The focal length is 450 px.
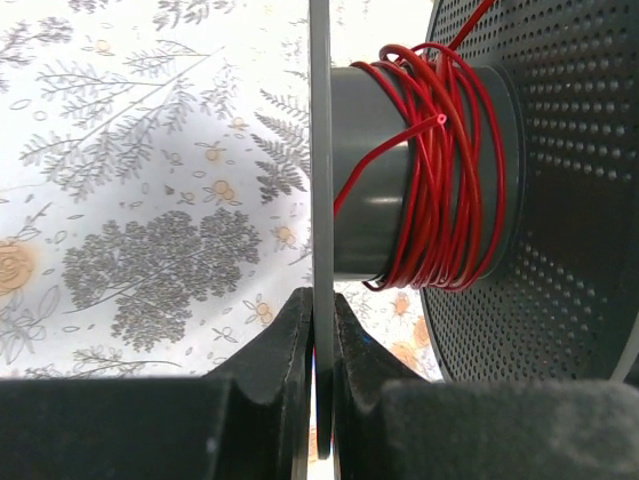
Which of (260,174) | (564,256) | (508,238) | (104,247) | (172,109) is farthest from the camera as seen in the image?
(260,174)

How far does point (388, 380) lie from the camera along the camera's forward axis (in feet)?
0.252

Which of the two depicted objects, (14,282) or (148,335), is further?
(148,335)

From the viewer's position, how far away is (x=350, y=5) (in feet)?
1.311

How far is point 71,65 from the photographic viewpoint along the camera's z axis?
28.4 centimetres

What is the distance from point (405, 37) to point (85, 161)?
31.0cm

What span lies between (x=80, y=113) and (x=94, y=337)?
14.2 cm

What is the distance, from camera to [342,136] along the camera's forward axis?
5.22 inches

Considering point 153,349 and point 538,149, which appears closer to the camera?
point 538,149

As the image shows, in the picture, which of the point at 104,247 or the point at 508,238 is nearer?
the point at 508,238

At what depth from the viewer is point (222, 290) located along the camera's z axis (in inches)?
12.81

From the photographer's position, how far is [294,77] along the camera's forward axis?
1.202ft

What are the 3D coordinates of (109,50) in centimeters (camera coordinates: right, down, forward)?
(-13.8, -12.4, 29.6)

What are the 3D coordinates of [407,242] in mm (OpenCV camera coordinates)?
(27, 1, 139)

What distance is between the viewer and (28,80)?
27.2 cm

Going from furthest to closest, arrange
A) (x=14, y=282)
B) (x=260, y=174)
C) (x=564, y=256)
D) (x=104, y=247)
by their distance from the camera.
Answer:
(x=260, y=174) → (x=104, y=247) → (x=14, y=282) → (x=564, y=256)

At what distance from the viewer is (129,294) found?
29.3cm

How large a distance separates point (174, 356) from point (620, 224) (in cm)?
27.9

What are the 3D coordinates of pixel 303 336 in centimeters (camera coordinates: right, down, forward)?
(-0.4, 2.2, 10.4)

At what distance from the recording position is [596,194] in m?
0.102

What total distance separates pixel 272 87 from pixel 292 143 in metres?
0.046

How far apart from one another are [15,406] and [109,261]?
279mm
